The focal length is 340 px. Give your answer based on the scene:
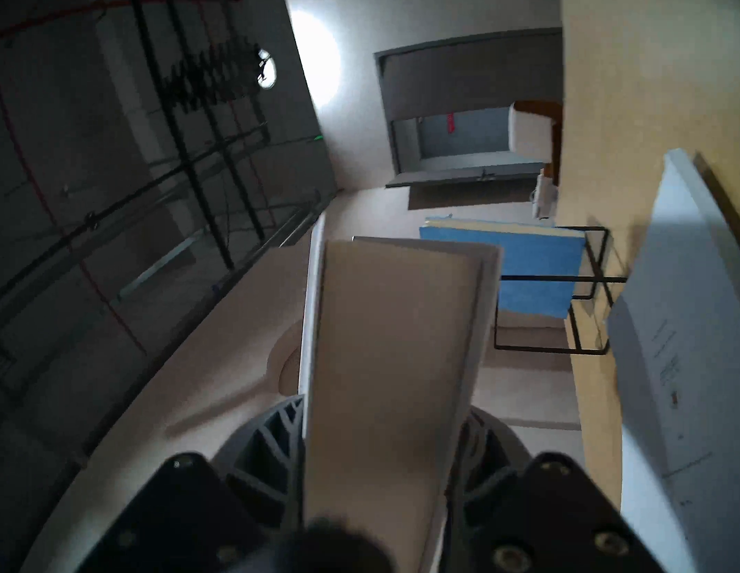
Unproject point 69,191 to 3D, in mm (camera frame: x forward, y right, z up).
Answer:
(2725, -2789, 903)

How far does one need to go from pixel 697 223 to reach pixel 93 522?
7.386 ft

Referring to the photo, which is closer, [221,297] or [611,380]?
[611,380]

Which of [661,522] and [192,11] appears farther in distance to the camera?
[192,11]

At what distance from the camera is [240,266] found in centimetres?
309.4

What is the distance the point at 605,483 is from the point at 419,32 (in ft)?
14.169

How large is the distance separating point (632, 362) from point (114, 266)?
4286 mm

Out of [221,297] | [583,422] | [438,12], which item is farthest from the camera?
[438,12]

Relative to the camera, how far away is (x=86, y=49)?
255.1 centimetres

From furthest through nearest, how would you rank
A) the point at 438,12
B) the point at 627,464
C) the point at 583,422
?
the point at 438,12 → the point at 583,422 → the point at 627,464

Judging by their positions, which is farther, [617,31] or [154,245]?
[154,245]

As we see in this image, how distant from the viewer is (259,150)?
4.952 metres

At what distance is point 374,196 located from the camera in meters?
4.483

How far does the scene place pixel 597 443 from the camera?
14.92 inches

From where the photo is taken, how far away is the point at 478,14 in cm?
314.8

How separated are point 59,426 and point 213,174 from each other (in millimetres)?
3254

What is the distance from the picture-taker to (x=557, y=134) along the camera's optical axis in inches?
80.11

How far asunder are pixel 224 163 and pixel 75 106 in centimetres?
192.6

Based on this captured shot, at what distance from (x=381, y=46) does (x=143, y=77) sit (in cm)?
262.5

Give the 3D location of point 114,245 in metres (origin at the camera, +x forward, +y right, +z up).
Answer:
(3.329, -2.725, 0.453)

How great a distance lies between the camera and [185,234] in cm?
419.7

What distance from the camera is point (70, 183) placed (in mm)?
2729

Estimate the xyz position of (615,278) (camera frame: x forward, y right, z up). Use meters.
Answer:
(0.341, 0.271, 0.010)
